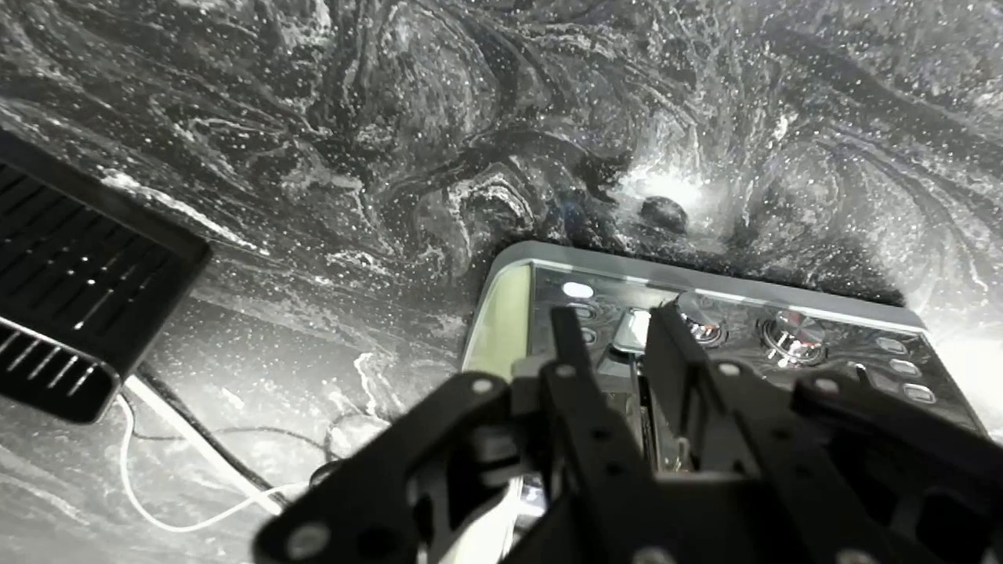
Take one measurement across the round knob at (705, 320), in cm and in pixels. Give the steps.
True size ≈ 3.1 cm
Edge pixels: (687, 291), (718, 340)
Apparent size = √((718 - 687)² + (340 - 291)²) = 58 px
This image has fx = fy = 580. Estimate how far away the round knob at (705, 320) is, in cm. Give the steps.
Depth = focal length × true size / apparent size = 580 × 3.1 / 58 = 31.0 cm
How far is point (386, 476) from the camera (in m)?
0.09
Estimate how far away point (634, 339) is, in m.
0.29
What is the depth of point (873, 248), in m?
0.34
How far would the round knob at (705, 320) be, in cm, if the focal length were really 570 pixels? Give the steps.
Depth = focal length × true size / apparent size = 570 × 3.1 / 58 = 30.5 cm
